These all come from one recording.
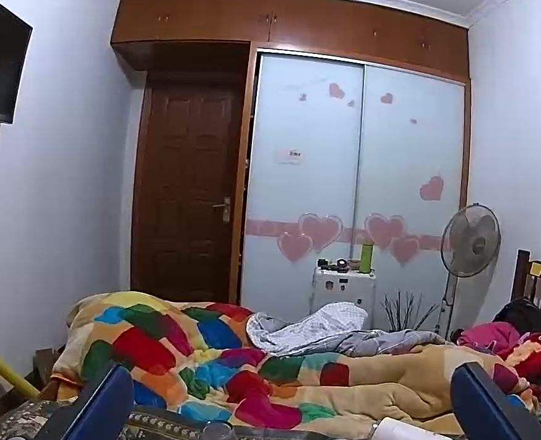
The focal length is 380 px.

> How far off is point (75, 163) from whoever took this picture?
6.9 feet.
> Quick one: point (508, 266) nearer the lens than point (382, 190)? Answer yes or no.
Yes.
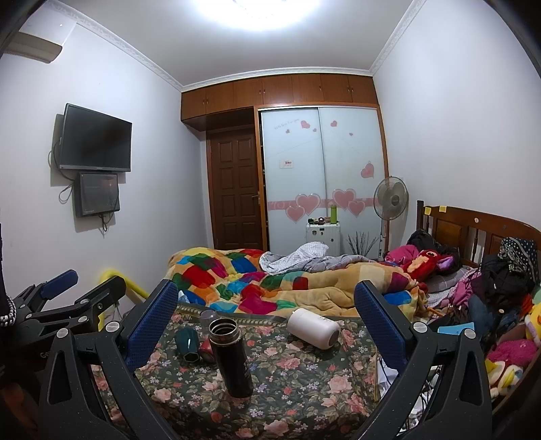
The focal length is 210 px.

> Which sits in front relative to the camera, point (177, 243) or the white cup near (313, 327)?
The white cup near (313, 327).
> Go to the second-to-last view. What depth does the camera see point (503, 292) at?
6.2 feet.
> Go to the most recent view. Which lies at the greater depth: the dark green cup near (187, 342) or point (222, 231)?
Point (222, 231).
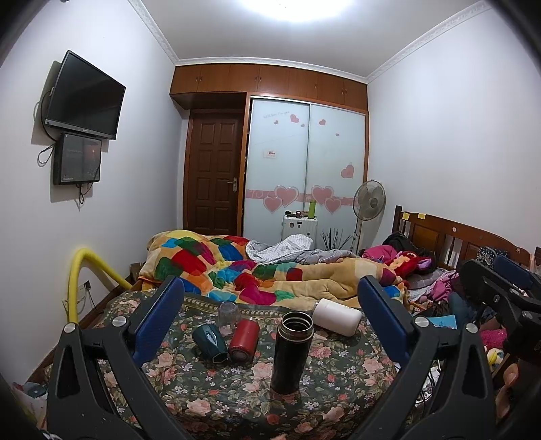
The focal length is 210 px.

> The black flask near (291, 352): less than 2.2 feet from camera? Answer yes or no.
Yes.
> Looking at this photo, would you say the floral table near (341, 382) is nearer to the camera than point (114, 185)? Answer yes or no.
Yes.
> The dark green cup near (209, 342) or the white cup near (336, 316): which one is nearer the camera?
The dark green cup.
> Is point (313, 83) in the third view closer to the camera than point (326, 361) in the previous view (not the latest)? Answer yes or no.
No.
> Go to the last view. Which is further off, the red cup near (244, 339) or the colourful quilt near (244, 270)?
The colourful quilt.
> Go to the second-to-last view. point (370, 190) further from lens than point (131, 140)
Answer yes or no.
Yes.
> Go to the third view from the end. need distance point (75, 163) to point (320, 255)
5.5 feet.
